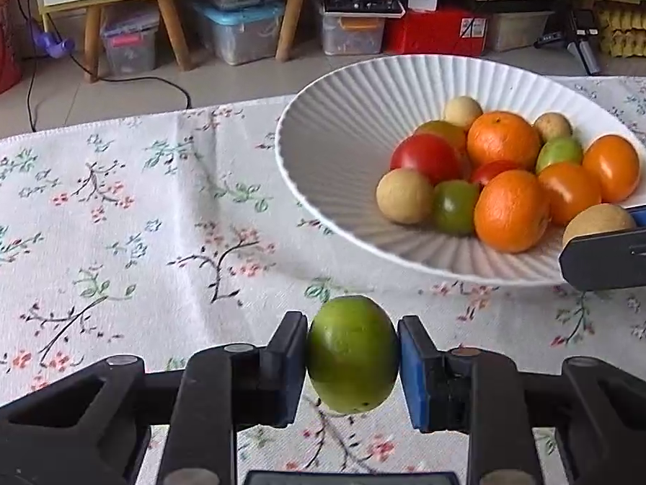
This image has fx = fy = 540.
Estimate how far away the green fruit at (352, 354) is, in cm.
15.0
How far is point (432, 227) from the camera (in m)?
0.26
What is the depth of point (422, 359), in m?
0.11
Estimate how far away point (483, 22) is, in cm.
122.8
